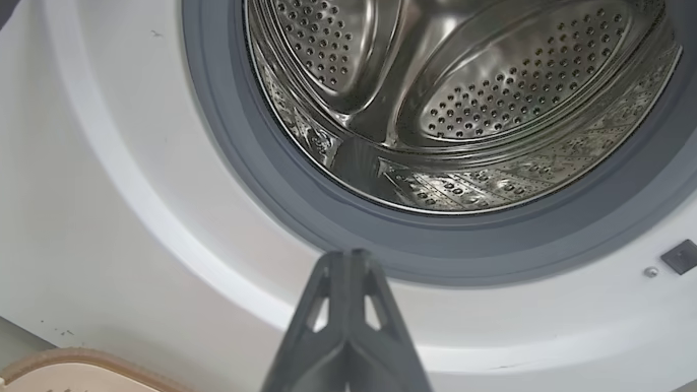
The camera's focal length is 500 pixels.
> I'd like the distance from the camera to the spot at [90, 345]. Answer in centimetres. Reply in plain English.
The picture puts the spot at [90, 345] at a depth of 48.2 centimeters.
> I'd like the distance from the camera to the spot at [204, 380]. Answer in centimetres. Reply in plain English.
The picture puts the spot at [204, 380] at a depth of 47.9 centimeters.
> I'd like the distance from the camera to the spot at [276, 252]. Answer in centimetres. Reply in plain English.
The picture puts the spot at [276, 252] at a depth of 40.6 centimeters.
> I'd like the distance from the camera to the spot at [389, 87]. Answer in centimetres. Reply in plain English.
The picture puts the spot at [389, 87] at a depth of 71.2 centimeters.
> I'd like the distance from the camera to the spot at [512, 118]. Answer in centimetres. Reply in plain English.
The picture puts the spot at [512, 118] at a depth of 71.9 centimeters.
